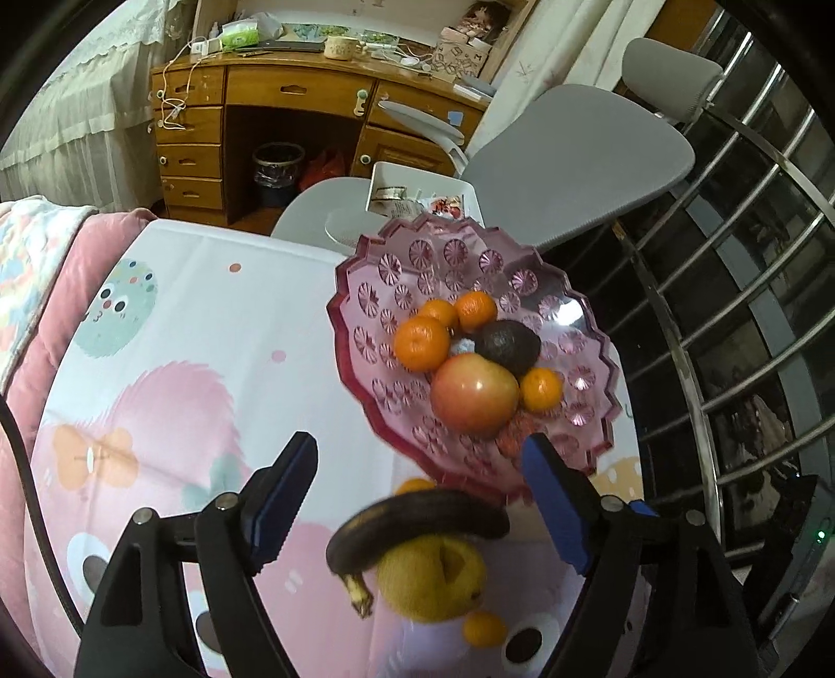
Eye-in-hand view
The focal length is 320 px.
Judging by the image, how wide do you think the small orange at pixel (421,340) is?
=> 4.4 cm
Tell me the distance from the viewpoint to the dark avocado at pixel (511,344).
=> 26.7 cm
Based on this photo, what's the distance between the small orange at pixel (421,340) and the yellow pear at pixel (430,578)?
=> 16.9 cm
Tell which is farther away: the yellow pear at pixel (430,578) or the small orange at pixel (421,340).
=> the small orange
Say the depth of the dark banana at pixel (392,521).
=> 17.6 cm
